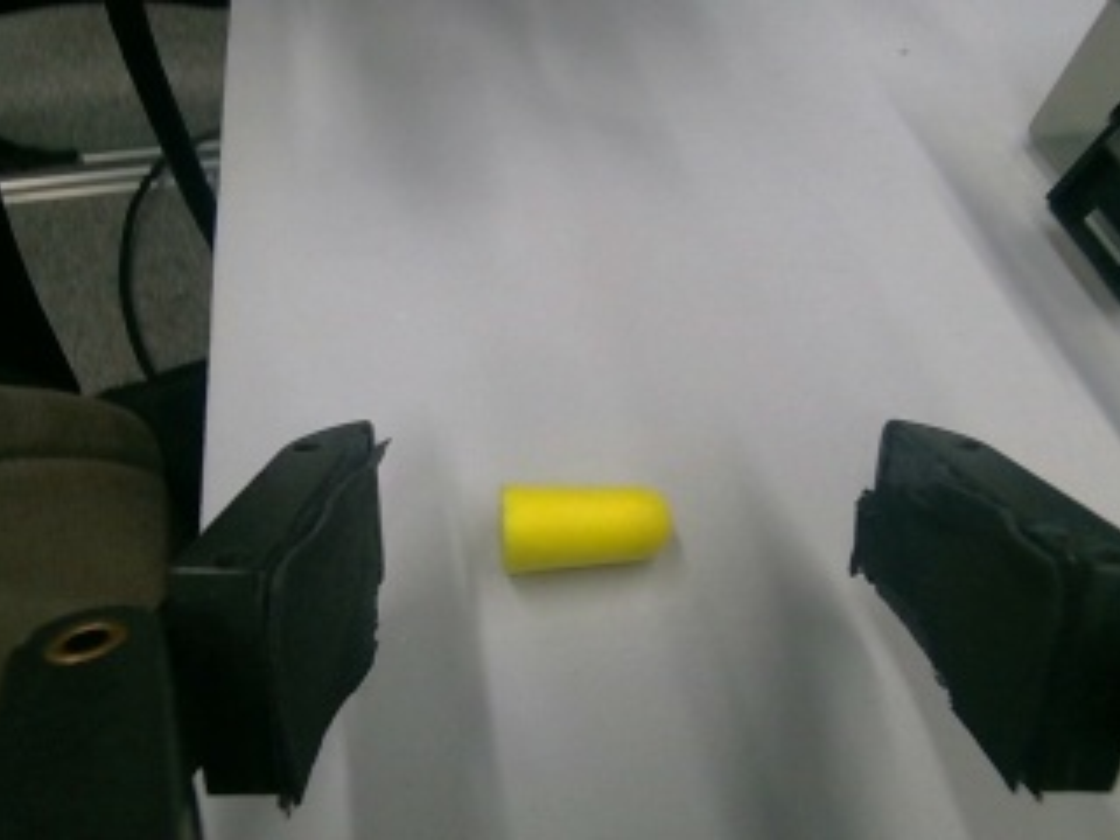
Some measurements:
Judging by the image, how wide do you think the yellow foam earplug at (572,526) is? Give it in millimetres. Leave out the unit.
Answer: 11
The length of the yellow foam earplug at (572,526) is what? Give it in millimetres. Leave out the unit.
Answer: 24
